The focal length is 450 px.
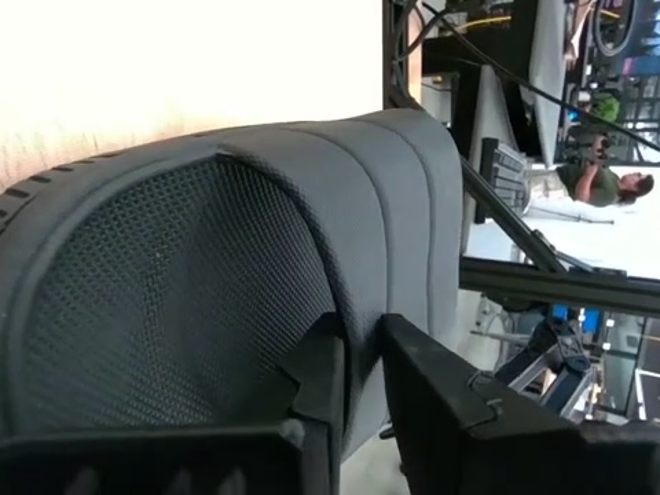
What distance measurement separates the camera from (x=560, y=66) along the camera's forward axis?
1.113 m

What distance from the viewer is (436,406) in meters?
0.070

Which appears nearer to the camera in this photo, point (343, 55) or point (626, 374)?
point (343, 55)

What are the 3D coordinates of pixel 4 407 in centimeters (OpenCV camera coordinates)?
(-5.0, 2.5, 6.7)

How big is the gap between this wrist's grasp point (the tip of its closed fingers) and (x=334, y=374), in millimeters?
37

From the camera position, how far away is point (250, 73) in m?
0.146

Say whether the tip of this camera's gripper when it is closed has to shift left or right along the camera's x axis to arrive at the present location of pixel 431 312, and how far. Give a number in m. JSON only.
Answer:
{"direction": "right", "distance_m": 0.023}

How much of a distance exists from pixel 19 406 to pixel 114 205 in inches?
1.40

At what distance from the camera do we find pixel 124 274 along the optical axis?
0.081m

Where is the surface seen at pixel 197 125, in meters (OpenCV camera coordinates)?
(-0.038, -0.035, 0.128)

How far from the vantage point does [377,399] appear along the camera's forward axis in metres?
0.113

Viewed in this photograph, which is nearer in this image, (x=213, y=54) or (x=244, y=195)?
(x=244, y=195)

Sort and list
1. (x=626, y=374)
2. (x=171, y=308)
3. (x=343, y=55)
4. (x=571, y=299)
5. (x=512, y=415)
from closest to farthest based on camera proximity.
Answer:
1. (x=512, y=415)
2. (x=171, y=308)
3. (x=343, y=55)
4. (x=571, y=299)
5. (x=626, y=374)

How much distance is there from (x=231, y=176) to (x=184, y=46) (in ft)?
0.171

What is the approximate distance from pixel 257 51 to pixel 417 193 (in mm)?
73

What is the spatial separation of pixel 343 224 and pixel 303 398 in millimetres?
43

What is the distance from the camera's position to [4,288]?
0.067 meters

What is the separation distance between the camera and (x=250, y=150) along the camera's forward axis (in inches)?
3.66

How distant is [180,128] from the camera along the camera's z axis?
122 millimetres

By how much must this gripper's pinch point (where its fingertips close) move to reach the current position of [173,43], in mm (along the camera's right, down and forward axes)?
(-50, -74, 7)

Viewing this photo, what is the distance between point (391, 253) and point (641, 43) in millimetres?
1360

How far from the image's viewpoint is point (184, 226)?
0.291 feet

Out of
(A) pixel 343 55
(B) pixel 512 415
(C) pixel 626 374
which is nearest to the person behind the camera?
(B) pixel 512 415

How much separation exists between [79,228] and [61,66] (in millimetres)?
41

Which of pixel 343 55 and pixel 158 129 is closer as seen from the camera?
pixel 158 129

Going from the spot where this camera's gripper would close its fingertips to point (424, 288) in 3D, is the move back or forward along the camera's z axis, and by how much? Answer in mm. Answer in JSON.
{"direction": "forward", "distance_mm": 22}

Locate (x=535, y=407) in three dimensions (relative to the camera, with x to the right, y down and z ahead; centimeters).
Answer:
(3.0, 2.3, 6.5)
